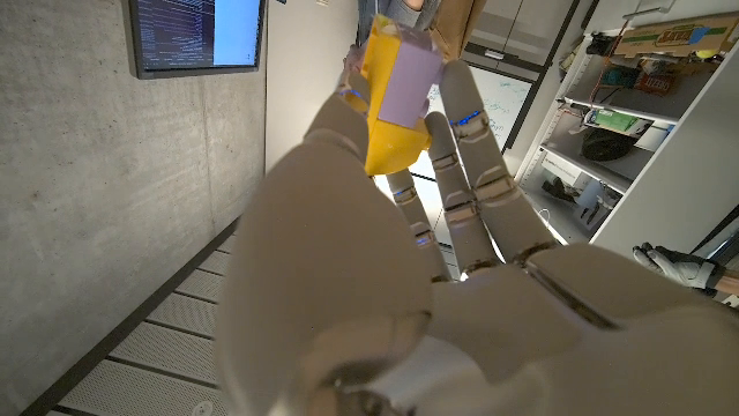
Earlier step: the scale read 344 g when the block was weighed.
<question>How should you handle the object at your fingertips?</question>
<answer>Keep a gentle, steady pinch on its sides.</answer>
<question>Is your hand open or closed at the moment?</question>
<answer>It is partly closed, with the fingertips pinched around an object.</answer>
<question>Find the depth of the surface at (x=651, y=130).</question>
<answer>Approximately 1.1 meters.</answer>
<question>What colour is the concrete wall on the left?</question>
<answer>Grey.</answer>
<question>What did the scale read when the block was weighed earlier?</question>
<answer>The scale read 344 g.</answer>
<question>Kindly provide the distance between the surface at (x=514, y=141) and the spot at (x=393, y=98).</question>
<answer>About 2.1 meters.</answer>
